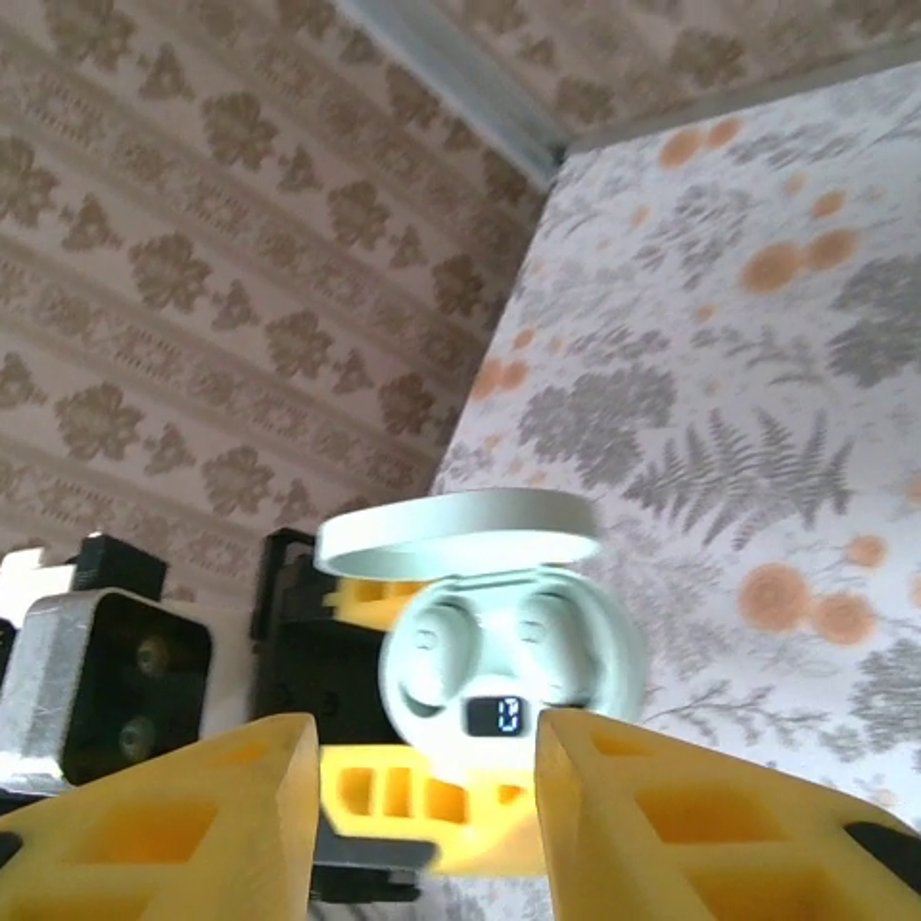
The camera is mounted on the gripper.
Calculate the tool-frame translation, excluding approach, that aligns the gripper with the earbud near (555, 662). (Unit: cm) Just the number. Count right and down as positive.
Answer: 2.6, 2.6
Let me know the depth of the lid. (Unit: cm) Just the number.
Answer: 13.0
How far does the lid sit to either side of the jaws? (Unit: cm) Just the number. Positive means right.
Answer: 1.0
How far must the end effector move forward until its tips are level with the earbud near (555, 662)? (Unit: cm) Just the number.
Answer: 4.6
